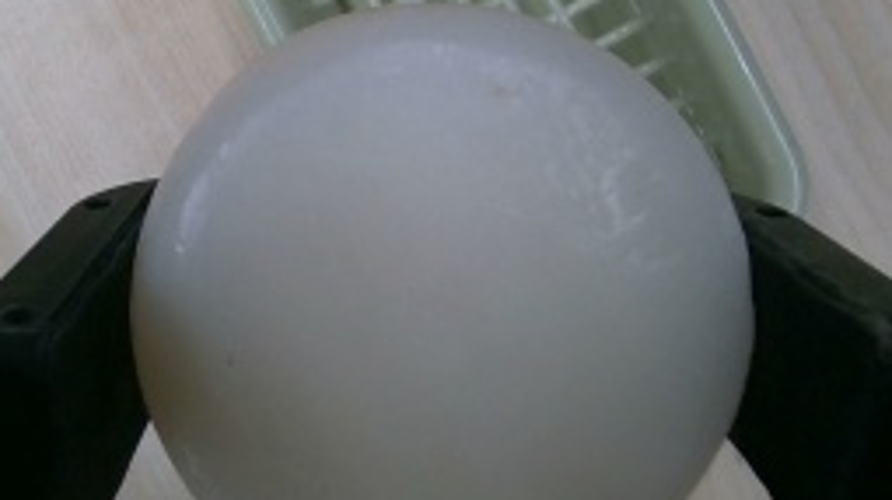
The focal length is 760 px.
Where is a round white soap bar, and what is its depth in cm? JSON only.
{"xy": [442, 319], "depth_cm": 7.0}
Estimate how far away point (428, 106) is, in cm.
7.0
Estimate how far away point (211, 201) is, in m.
0.072
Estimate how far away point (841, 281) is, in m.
0.072
